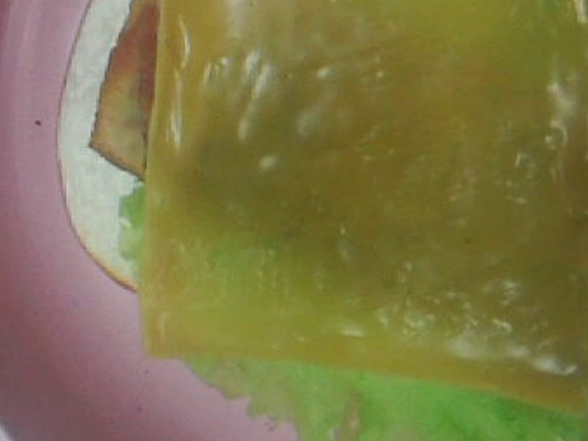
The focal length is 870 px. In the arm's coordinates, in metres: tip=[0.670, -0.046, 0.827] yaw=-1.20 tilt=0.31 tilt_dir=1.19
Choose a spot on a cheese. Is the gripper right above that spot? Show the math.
Cheese: at (381, 152)
Spot straight below the gripper: (338, 227)
Error right in the image ~ 0.008 m
Error up in the image ~ 0.014 m
Image right, in the arm's axes = (cos(yaw), sin(yaw)) = (cos(-1.20), sin(-1.20)) = (0.362, -0.932)
Image up, in the arm's axes = (-sin(yaw), cos(yaw)) = (0.932, 0.362)
Move = error right * image right + error up * image up = 0.008 * (0.362, -0.932) + 0.014 * (0.932, 0.362) = (0.016, -0.002) m
New position = tip + move = (0.670, -0.046) + (0.016, -0.002) = (0.686, -0.048) m
Distance to move = sqrt(0.016**2 + (-0.002)**2) = 0.016 m
Lined up (within 0.02 m)? 0.016 < 0.02, so yes
